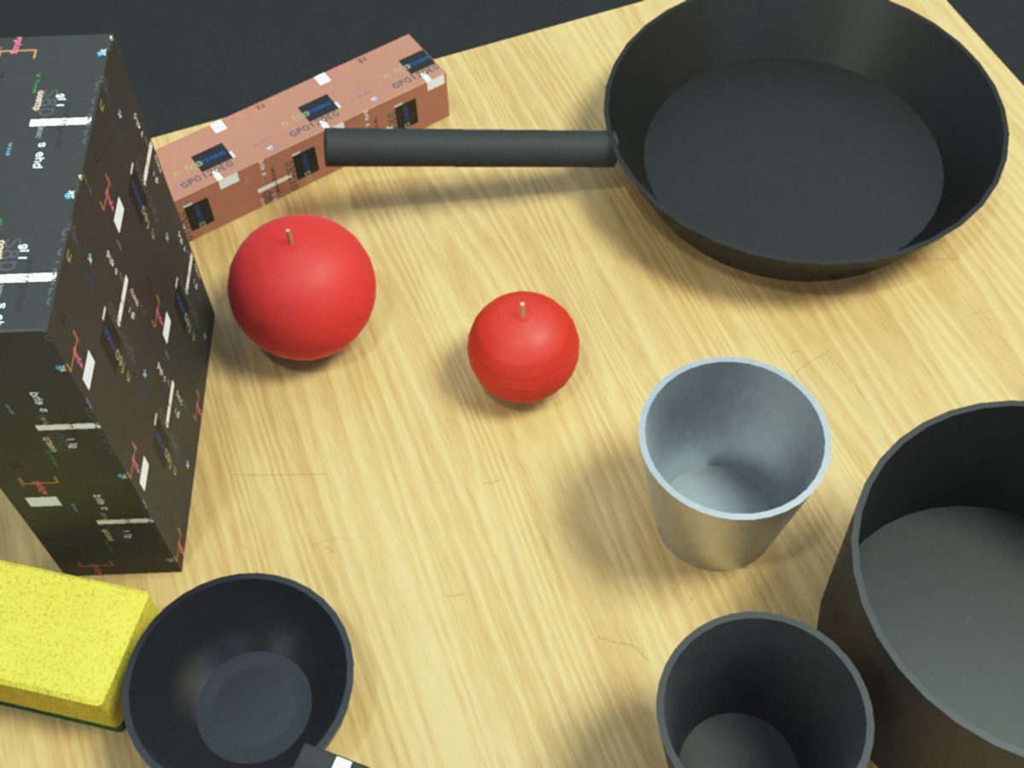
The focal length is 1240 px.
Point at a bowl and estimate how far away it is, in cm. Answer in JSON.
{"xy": [238, 676], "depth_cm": 59.6}
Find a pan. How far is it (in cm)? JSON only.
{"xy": [769, 133], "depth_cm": 79.1}
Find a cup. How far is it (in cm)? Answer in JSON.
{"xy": [730, 458], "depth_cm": 64.9}
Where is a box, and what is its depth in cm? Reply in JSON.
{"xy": [94, 316], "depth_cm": 51.3}
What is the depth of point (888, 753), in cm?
55.0
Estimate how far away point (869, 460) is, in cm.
66.0
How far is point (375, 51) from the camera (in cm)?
79.3
